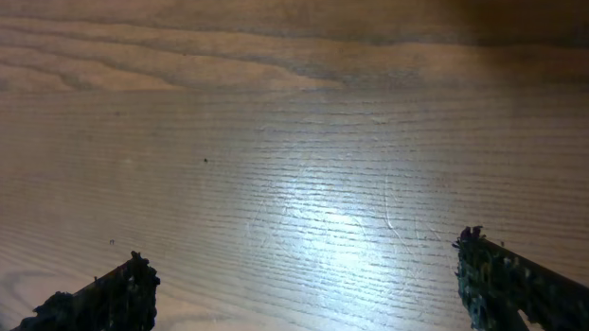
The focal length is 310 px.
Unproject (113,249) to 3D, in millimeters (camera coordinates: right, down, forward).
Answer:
(-160, 74, 269)

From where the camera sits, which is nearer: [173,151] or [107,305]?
[107,305]

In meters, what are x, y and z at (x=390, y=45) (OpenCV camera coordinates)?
(0.048, -0.060, 0.153)

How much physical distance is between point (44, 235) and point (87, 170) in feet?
0.350

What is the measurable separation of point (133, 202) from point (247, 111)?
129 mm

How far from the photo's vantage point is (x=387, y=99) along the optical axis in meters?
0.161

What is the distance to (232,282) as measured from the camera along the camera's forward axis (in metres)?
0.236

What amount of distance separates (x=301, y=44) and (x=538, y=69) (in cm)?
11.2

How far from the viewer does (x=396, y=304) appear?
0.198 meters

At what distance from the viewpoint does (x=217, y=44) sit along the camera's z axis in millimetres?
181

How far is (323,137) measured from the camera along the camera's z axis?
0.584 feet

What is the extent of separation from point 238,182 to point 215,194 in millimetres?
22

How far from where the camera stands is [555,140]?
0.471 feet

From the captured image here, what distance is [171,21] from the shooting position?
185mm

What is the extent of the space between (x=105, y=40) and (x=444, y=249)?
0.828 ft

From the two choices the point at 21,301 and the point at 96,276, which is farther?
the point at 21,301

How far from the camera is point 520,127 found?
0.480ft

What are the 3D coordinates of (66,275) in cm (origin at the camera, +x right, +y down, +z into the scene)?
(-22.7, 11.0, 30.4)

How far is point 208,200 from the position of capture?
8.61 inches

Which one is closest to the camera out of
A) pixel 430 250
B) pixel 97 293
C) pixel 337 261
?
pixel 97 293

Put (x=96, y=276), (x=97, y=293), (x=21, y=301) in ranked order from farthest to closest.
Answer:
1. (x=21, y=301)
2. (x=96, y=276)
3. (x=97, y=293)

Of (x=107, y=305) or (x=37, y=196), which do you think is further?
(x=37, y=196)

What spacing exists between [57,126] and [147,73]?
4.15 inches
